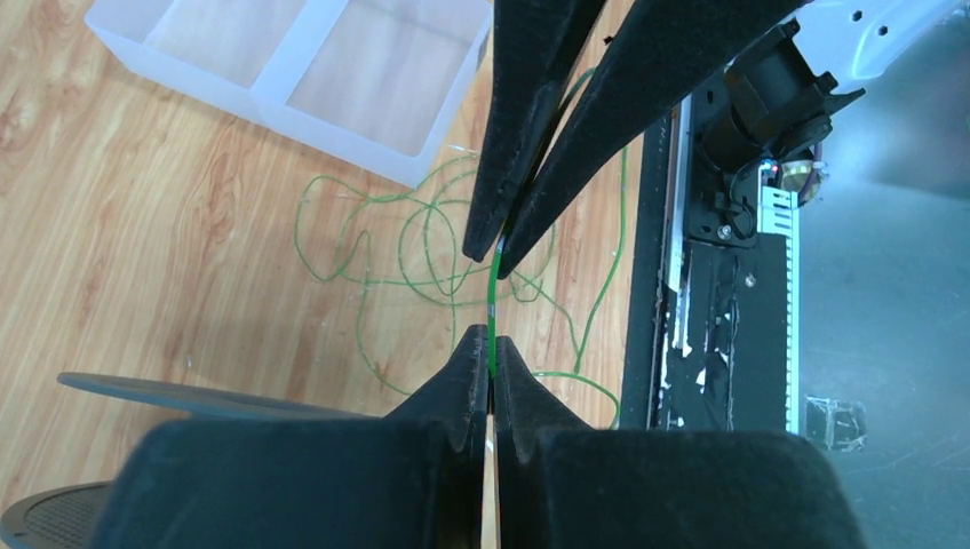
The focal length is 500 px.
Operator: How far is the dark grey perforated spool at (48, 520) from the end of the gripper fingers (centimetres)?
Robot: The dark grey perforated spool at (48, 520) is 22.6 centimetres away.
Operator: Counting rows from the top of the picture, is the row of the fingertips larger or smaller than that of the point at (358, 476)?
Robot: The row number is smaller for the fingertips.
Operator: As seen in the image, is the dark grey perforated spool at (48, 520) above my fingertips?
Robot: No.
